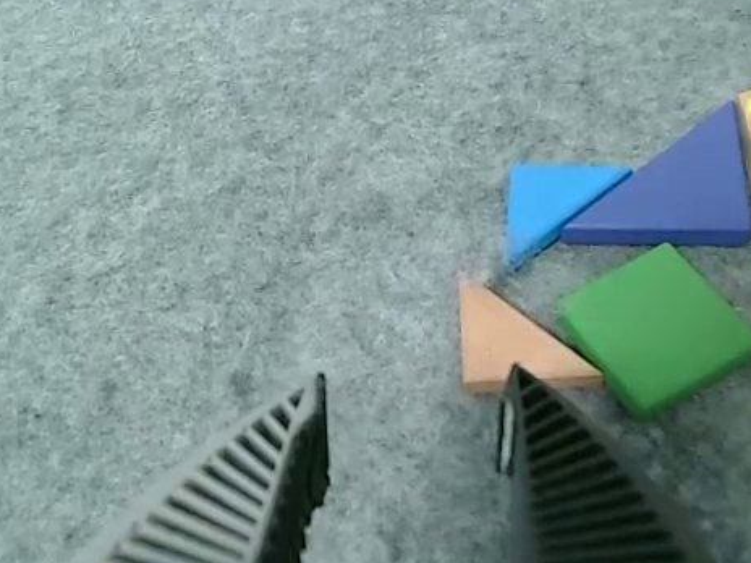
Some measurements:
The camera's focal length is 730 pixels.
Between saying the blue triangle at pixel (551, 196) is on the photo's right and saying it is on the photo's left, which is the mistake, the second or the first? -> the second
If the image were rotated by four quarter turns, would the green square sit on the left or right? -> right
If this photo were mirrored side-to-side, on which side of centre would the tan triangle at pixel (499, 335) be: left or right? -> left
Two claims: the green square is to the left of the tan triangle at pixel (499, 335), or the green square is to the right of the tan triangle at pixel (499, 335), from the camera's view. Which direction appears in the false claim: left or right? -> left
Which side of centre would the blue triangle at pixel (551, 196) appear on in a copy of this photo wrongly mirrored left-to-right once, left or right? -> left
